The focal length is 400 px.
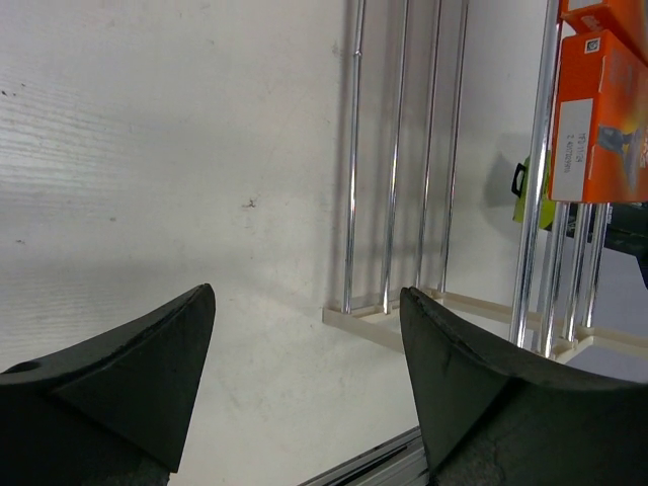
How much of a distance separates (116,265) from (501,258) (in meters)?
0.60

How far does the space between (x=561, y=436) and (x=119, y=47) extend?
299 millimetres

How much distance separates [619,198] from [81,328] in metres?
0.38

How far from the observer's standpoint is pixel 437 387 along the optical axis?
102mm

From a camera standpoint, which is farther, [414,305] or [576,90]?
[576,90]

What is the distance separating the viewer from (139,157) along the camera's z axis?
269mm

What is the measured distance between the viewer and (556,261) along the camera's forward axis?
290mm

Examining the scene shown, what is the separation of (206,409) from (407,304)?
257 mm

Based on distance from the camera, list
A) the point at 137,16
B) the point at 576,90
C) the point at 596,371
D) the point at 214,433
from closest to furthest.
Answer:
the point at 576,90
the point at 137,16
the point at 214,433
the point at 596,371

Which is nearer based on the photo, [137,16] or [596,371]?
[137,16]

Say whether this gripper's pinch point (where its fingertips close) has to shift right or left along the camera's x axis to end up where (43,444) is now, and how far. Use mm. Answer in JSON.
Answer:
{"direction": "left", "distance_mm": 37}

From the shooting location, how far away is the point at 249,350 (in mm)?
351

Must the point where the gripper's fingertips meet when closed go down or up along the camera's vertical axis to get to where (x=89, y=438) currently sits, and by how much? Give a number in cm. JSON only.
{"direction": "down", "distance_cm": 1.7}

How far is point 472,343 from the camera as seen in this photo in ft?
0.30

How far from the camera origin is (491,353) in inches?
3.31

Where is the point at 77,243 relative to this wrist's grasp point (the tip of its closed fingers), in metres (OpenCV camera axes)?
(-0.151, -0.020, 0.102)

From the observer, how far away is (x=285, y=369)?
15.04 inches

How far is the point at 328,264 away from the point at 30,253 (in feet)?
0.81

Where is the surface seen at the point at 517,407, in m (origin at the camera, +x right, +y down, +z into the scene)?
(0.030, 0.025, 0.060)

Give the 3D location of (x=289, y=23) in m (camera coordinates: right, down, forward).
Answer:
(-0.028, -0.189, 0.334)

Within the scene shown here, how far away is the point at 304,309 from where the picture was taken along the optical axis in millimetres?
389

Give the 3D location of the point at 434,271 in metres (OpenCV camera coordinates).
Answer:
(0.151, 0.032, 0.533)

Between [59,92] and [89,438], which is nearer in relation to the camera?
[89,438]

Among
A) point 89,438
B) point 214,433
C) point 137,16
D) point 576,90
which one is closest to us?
point 89,438

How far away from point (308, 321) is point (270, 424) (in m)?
0.10

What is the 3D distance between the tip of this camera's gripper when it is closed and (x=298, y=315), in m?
0.24

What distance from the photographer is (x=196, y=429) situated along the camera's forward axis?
32.7cm
